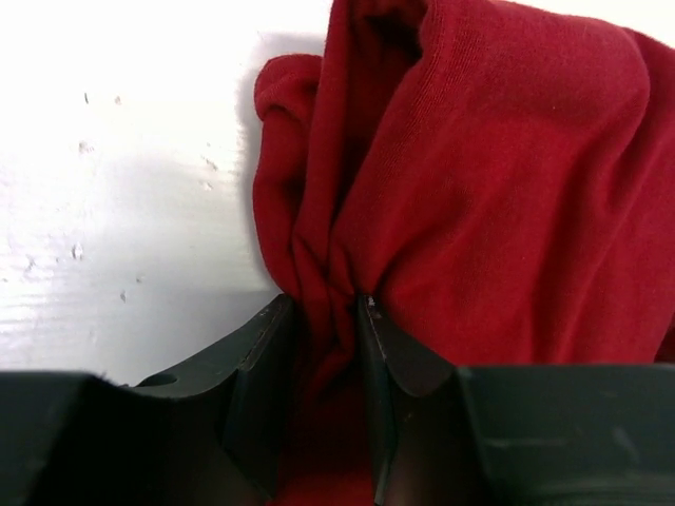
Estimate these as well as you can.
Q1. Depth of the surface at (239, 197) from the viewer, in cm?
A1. The surface at (239, 197) sits about 13.4 centimetres away.

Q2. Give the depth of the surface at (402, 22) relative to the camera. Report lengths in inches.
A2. I'd estimate 4.9 inches.

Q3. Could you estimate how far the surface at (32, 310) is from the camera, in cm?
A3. Maybe 11.6 centimetres.

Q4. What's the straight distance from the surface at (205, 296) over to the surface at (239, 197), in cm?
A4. They're about 3.4 centimetres apart.

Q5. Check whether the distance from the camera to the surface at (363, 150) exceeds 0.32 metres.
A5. No.

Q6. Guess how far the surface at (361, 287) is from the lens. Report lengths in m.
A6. Somewhere near 0.134 metres.

